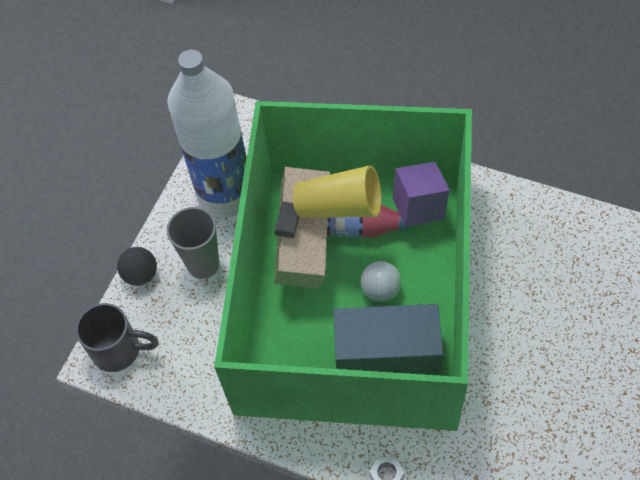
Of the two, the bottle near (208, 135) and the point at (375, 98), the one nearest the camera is the bottle near (208, 135).
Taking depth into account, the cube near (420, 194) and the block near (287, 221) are 0.19 meters apart.
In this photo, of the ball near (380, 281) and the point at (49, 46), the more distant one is the point at (49, 46).
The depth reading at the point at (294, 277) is 1.28 meters.
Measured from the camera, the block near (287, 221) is 1.27 meters away.
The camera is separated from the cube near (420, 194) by 1.31 meters.
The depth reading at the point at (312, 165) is 1.43 meters.
